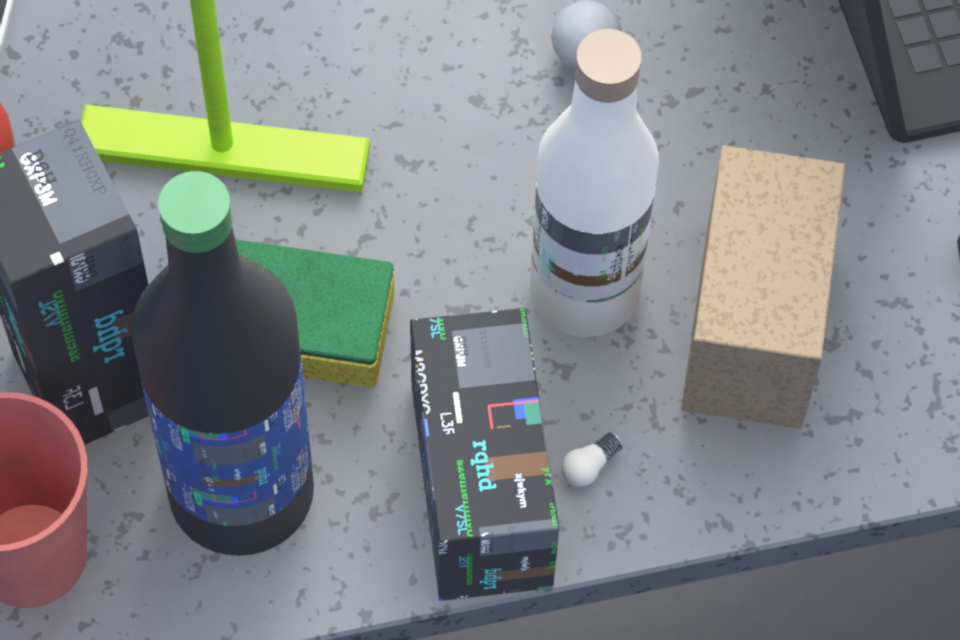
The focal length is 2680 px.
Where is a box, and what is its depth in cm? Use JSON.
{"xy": [764, 287], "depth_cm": 136.0}
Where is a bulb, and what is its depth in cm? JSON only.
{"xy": [590, 459], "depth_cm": 138.7}
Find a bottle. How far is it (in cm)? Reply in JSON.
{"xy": [223, 380], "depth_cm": 120.7}
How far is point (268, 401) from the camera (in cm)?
123.6
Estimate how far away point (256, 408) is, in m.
1.234
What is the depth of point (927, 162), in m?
1.492
